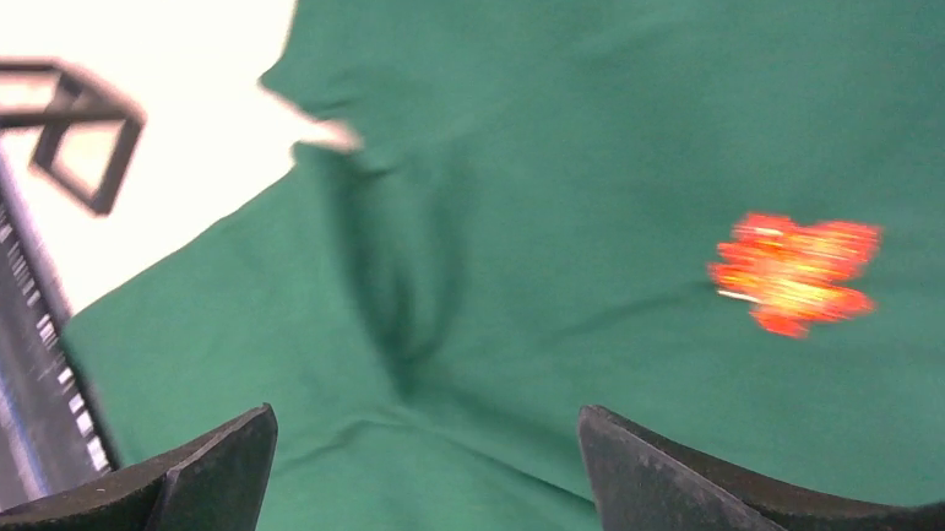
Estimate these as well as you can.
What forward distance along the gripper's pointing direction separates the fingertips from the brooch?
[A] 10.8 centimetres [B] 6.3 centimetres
B
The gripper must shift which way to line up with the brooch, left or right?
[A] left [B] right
B
